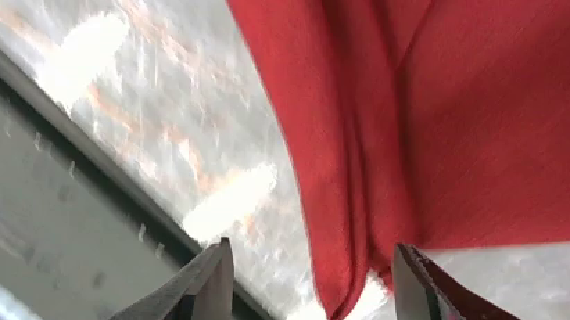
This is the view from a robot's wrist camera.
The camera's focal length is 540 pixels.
Please check if the fingers are aligned to the cloth @ (505, 39) within 3.2 centimeters. Answer yes or no.
no
Is the gripper going to be short of the cloth @ (505, 39) even after moving 4 centimeters in the direction it points? Answer yes or no.
yes
